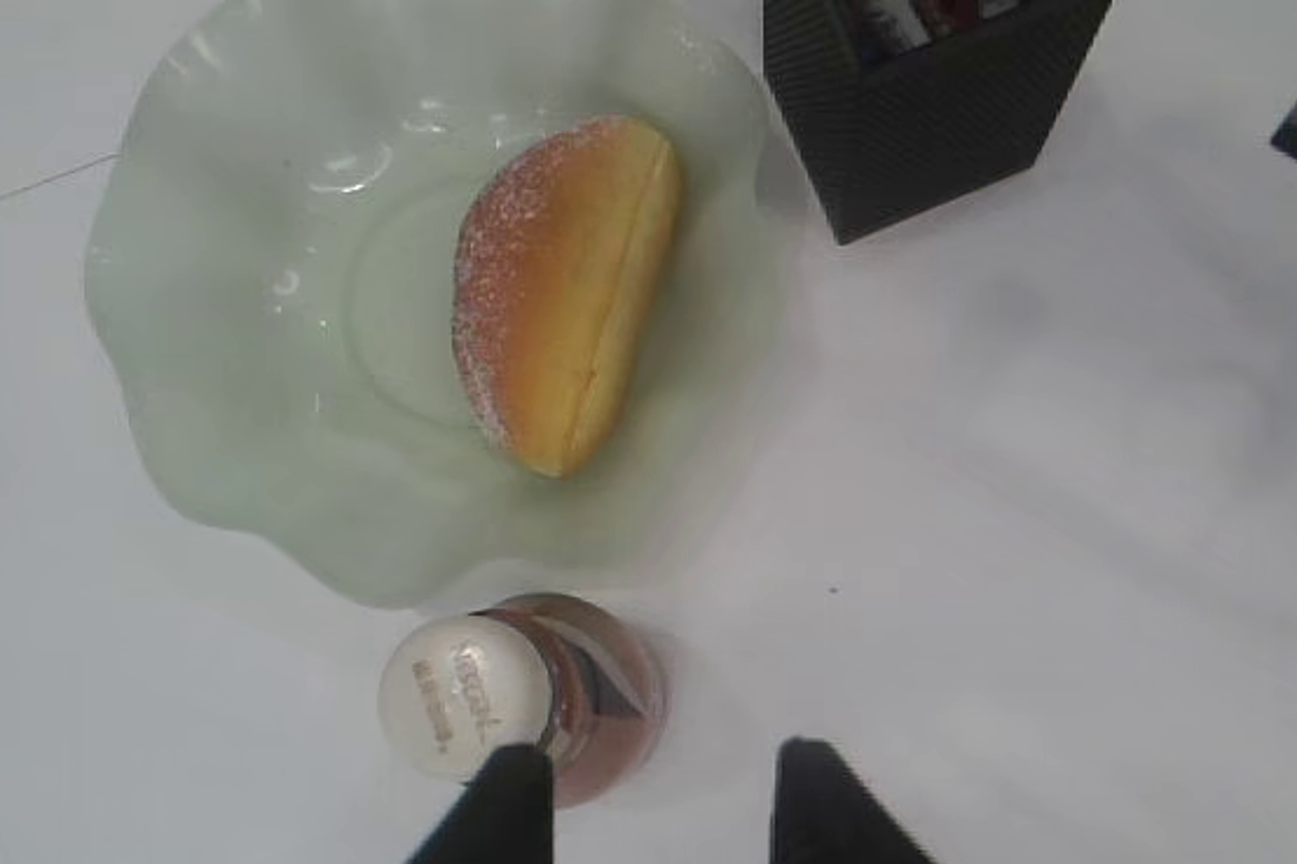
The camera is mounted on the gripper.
Prompt: For a two-finger grasp, how wide is the bread in millimetres? Roughly is fine.
Response: about 59 mm

Prompt: Which has more distance from the camera: the bottle or the bread?
Response: the bread

Prompt: Figure out the length of the bread. In millimetres, please. Roughly is fine.
Response: about 108 mm

Prompt: How far apart are the bread near [567, 235] and the bottle near [539, 668] in real space, point to point in millimetres? Roughly is fine.
Response: about 161 mm

